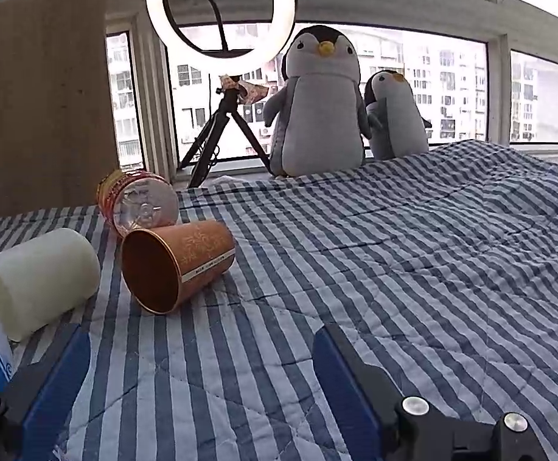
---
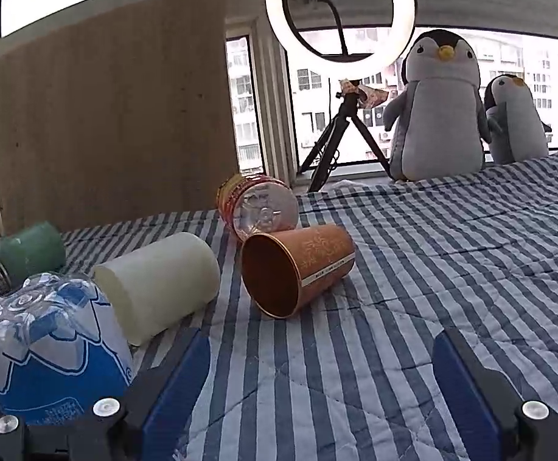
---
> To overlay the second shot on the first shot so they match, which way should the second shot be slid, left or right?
left
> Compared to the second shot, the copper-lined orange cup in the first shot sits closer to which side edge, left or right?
left
